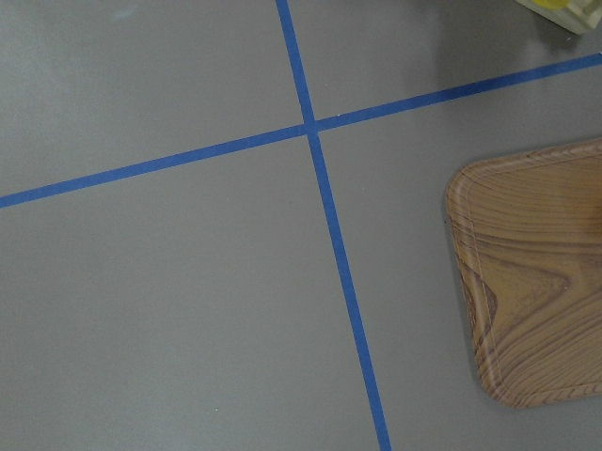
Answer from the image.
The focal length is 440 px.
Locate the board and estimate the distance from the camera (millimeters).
(531,272), 370 mm

